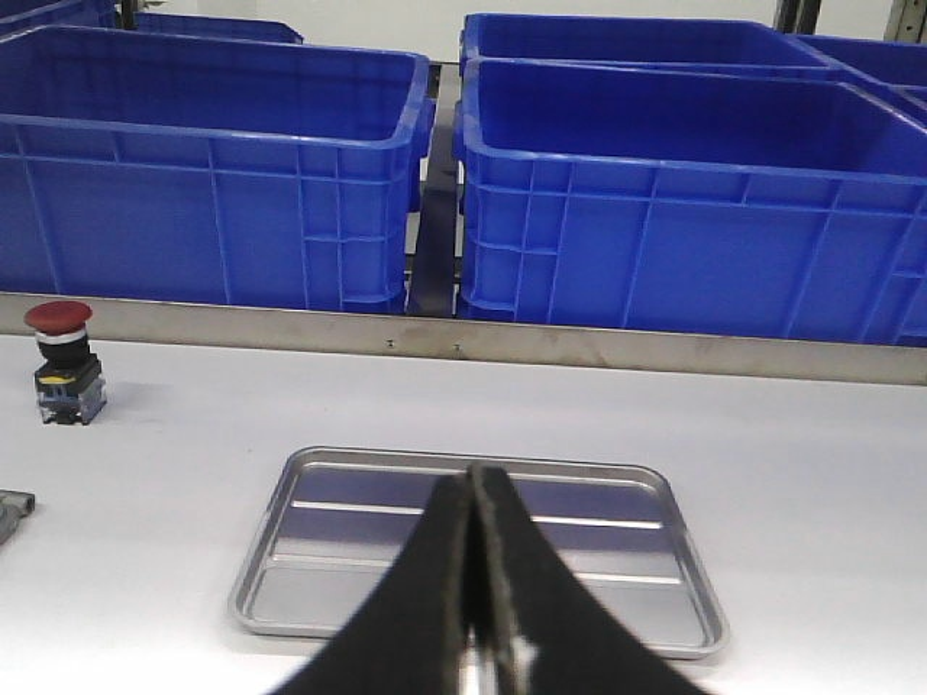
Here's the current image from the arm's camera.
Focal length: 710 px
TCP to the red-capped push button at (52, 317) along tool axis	328 millimetres
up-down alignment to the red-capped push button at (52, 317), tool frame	Down: 81 millimetres
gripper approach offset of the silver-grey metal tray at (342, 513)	249 millimetres
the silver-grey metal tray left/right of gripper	Left
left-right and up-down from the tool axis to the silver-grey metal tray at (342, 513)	Left: 72 millimetres, then down: 171 millimetres
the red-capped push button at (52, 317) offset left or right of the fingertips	Left: 262 millimetres
